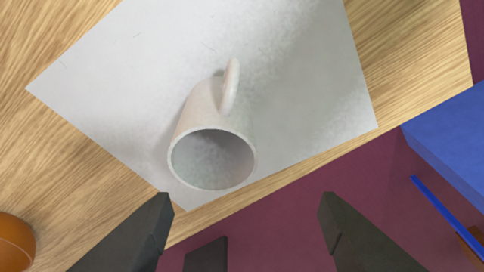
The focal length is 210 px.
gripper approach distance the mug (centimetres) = 12.1
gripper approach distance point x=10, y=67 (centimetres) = 14.9
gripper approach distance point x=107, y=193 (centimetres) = 15.5
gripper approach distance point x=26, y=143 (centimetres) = 15.0
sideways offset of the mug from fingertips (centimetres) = left 3.5
